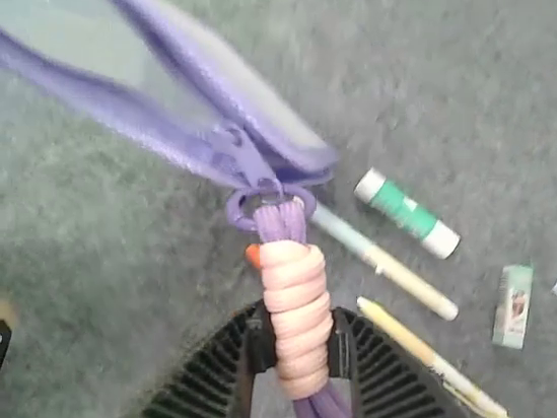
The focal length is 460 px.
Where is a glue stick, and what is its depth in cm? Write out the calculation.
Position in the image: (406, 213)
Edges: (360, 178), (454, 249)
Size in the image = √((454 - 360)² + (249 - 178)²) = 118 px
Actual size ≈ 8.6 cm
Distance = focal length · actual size / size in the image = 460 · 8.6 / 118 = 33.5 cm
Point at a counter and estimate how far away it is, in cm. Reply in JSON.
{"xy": [507, 122], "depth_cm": 37.0}
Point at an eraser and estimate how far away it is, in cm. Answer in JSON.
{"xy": [514, 304], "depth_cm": 33.6}
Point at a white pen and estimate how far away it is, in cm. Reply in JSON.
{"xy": [380, 262], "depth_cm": 33.3}
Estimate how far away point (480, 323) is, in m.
0.344
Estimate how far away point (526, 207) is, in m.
0.362
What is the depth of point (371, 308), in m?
0.328
